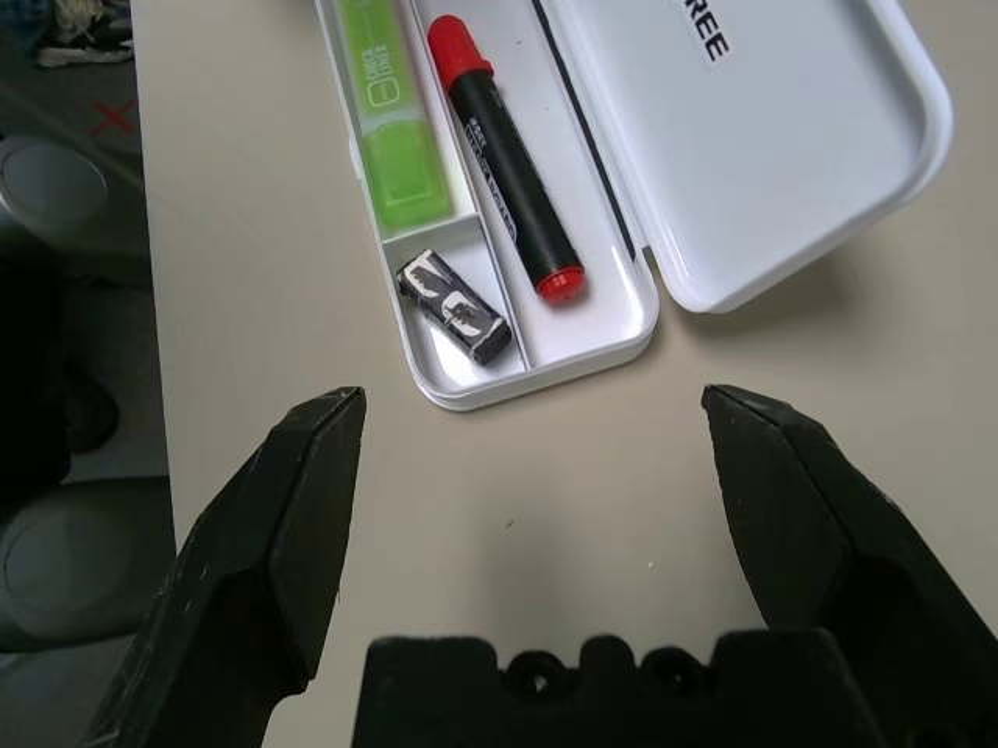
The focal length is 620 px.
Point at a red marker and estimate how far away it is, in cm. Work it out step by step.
Location: (555, 271)
Edge pixels: (482, 168), (525, 148)
Apparent span = sqrt((525 - 482)**2 + (168 - 148)**2) = 47 px
Actual span ~ 1.6 cm
Distance = focal length * actual span / apparent span = 620 * 1.6 / 47 = 21.1 cm
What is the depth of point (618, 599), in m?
0.191
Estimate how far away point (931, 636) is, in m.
0.067
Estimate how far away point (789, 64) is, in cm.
16.0
